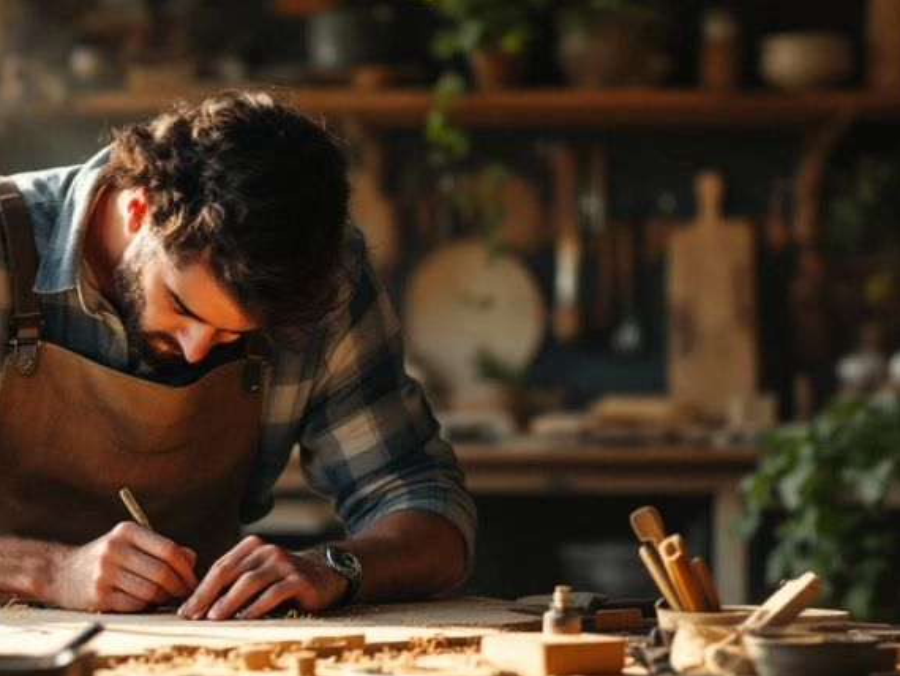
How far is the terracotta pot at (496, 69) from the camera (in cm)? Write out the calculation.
Edge pixels: (468, 66), (524, 66)
Actual size parallel to the image plane ≈ 17.6 cm
Apparent size = 524 - 468 = 56 px
Focal length ≈ 2020 px
Depth = focal length · actual size / apparent size = 2020 · 17.6 / 56 = 634.9 cm
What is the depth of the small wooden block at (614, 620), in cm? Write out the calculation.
Edge pixels: (591, 622), (644, 618)
Actual size parallel to the image plane ≈ 7.4 cm
Apparent size = √((644 - 591)² + (622 - 618)²) = 53 px
Depth = focal length · actual size / apparent size = 2020 · 7.4 / 53 = 282.0 cm
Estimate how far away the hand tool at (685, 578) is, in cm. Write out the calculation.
Edge pixels: (668, 535), (706, 612)
Actual size parallel to the image plane ≈ 10.7 cm
Apparent size = √((706 - 668)² + (612 - 535)²) = 86 px
Depth = focal length · actual size / apparent size = 2020 · 10.7 / 86 = 251.3 cm
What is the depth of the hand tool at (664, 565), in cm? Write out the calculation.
Edge pixels: (648, 505), (680, 612)
Actual size parallel to the image plane ≈ 14.2 cm
Apparent size = √((680 - 648)² + (612 - 505)²) = 112 px
Depth = focal length · actual size / apparent size = 2020 · 14.2 / 112 = 256.1 cm
